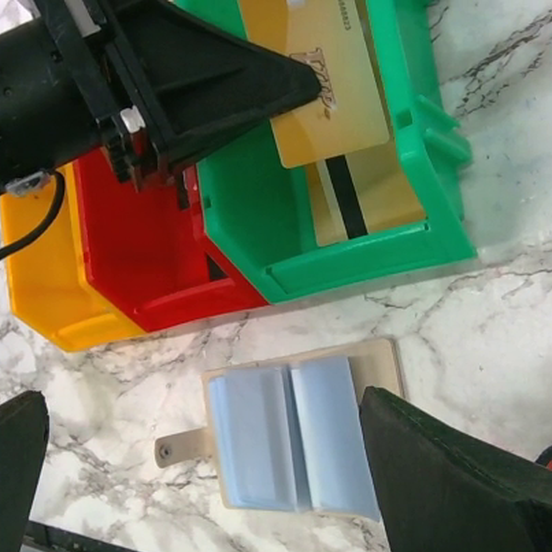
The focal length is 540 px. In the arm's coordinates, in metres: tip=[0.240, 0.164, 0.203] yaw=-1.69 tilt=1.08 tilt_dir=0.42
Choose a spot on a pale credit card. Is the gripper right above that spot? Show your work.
Pale credit card: at (319, 33)
Where the gripper would land: (458, 362)
Error right in the image: about -0.028 m
Error up in the image: about 0.153 m
Image right, in the arm's axes = (cos(yaw), sin(yaw)) = (cos(-1.69), sin(-1.69)) = (-0.119, -0.993)
Image up, in the arm's axes = (-sin(yaw), cos(yaw)) = (0.993, -0.119)
Move = error right * image right + error up * image up = -0.028 * (-0.119, -0.993) + 0.153 * (0.993, -0.119) = (0.155, 0.010) m
Target = tip + move = (0.240, 0.164) + (0.155, 0.010) = (0.395, 0.174) m
Length of the move = sqrt(0.155^2 + 0.010^2) = 0.155 m
Lined up (within 0.02 m)? 0.155 >= 0.02, so no
